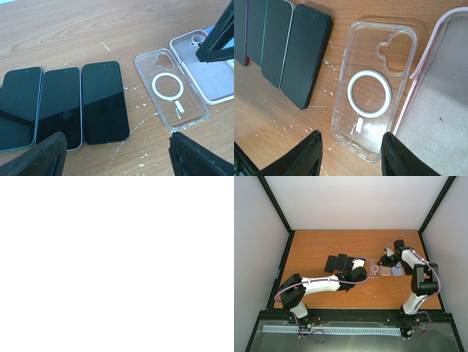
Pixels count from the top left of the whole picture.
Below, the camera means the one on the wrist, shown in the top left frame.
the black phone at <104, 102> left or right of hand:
left
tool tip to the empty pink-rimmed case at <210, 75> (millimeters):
243
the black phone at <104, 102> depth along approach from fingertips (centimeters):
13.3
